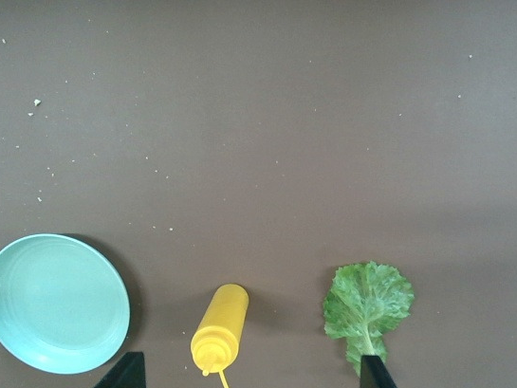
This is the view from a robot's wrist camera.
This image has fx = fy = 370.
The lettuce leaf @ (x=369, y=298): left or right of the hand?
right
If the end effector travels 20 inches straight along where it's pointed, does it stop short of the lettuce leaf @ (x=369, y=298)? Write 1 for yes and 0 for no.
0
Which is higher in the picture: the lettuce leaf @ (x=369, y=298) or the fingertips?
the lettuce leaf @ (x=369, y=298)
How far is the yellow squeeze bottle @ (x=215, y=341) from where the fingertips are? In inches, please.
7.9
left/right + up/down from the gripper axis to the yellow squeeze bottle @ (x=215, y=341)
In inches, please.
1.9 to the left, then 2.7 down
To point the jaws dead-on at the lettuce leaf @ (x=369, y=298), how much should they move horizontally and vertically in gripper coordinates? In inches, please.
5.0 to the right, then 2.5 down
